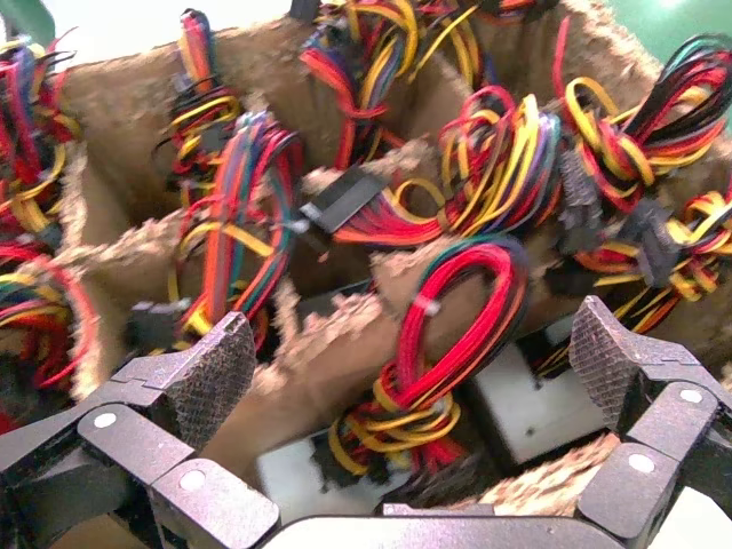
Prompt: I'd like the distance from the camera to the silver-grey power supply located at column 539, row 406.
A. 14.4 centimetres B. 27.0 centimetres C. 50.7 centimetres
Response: B

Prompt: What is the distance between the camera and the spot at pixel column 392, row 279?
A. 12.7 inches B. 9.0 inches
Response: B

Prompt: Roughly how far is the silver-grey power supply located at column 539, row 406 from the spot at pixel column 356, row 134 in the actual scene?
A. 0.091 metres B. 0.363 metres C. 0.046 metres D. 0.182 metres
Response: D

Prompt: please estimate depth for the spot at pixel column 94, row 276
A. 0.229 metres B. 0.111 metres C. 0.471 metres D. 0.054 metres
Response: A

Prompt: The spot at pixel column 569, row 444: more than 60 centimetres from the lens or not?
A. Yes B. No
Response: B

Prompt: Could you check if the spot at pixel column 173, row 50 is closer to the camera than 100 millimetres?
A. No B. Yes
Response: A

